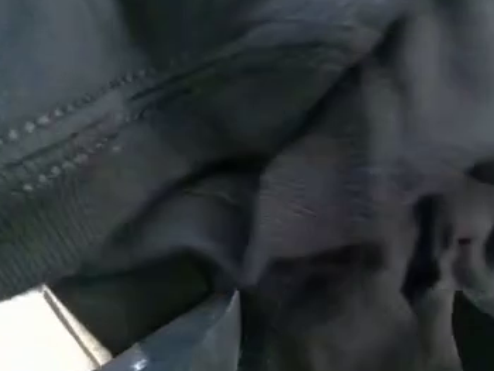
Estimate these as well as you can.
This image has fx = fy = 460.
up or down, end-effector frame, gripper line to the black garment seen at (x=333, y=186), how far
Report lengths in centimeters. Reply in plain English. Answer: Just 3.5 cm up.
